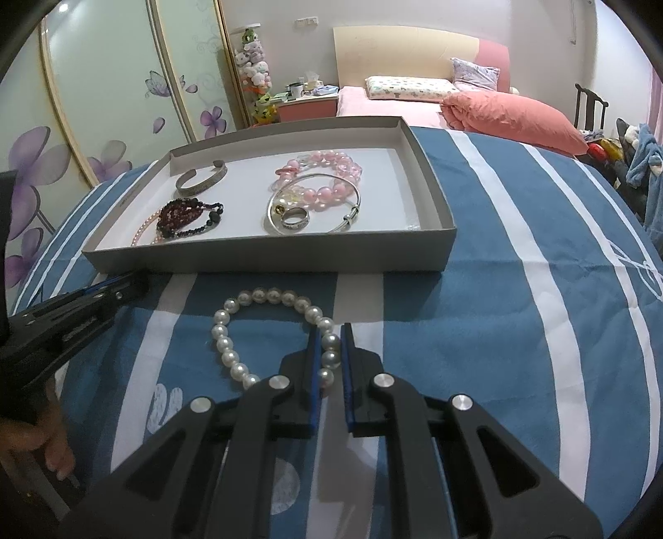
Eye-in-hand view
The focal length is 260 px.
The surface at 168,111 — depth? It's 1.033 m away.
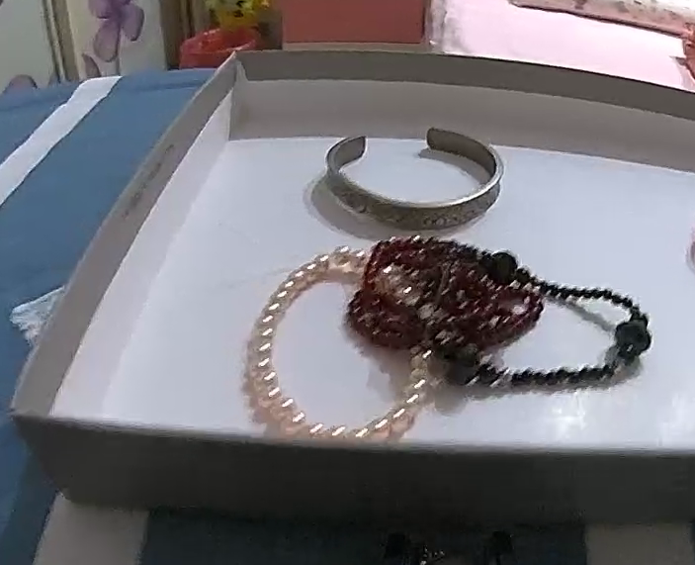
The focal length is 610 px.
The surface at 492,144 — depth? It's 0.258 m away.
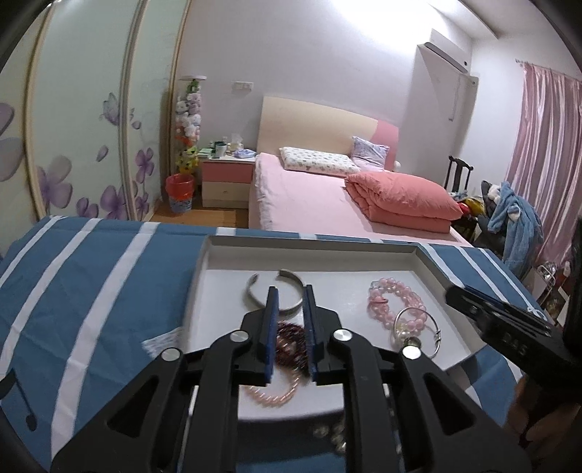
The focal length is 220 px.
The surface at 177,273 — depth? It's 0.243 m away.
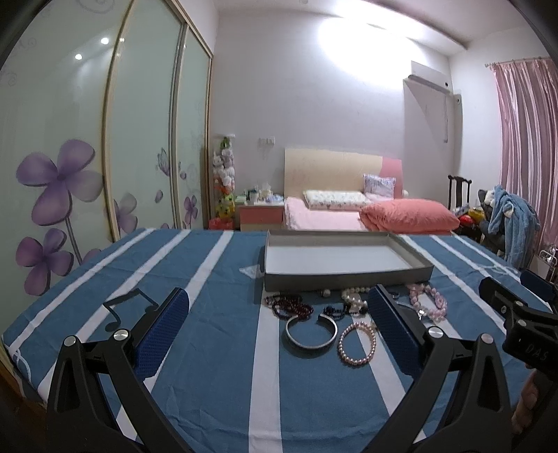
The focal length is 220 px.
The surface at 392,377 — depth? It's 0.165 m away.
